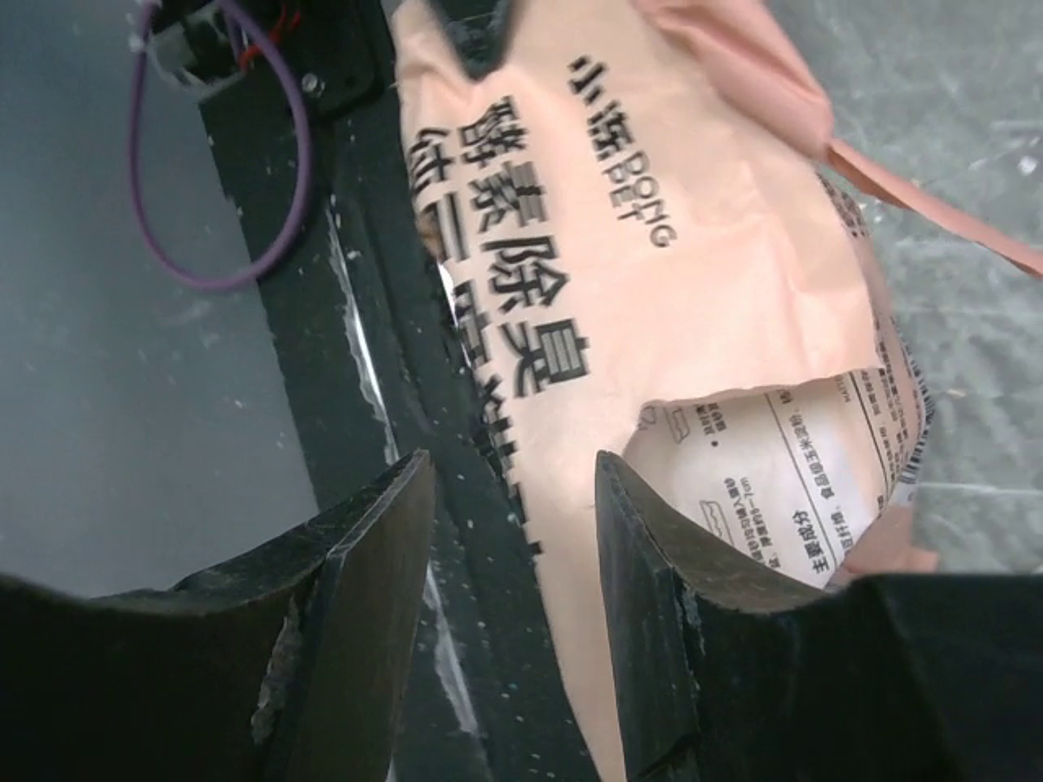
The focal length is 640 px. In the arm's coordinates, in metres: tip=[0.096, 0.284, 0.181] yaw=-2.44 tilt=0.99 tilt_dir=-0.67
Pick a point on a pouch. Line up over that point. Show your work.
Pouch: pixel (636, 294)
Spot straight below the gripper: (547, 462)
Gap right in the image ~ 0.023 m
Gap up in the image ~ 0.047 m
Image right, in the arm's axes = (cos(yaw), sin(yaw)) = (cos(-2.44), sin(-2.44)) = (-0.764, -0.645)
Image up, in the arm's axes = (-sin(yaw), cos(yaw)) = (0.645, -0.764)
Move = gap right * image right + gap up * image up = 0.023 * (-0.764, -0.645) + 0.047 * (0.645, -0.764) = (0.013, -0.051) m
Goal = tip + move = (0.096, 0.284) + (0.013, -0.051) = (0.109, 0.233) m
Length of the move = sqrt(0.013**2 + (-0.051)**2) = 0.053 m
Lined up before moving (within 0.02 m)? 0.053 >= 0.02, so no
